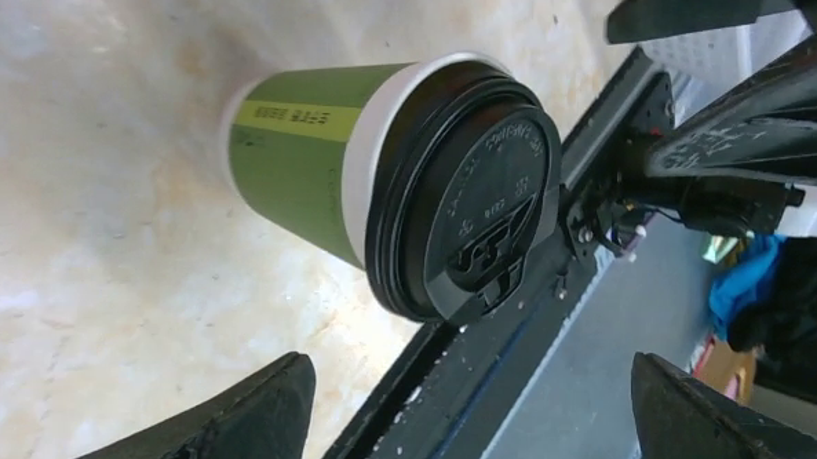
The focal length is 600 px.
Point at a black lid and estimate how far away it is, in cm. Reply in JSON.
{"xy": [470, 157], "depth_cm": 17.7}
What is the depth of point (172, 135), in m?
0.23
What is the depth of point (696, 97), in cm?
62.3
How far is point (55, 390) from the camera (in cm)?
22.3
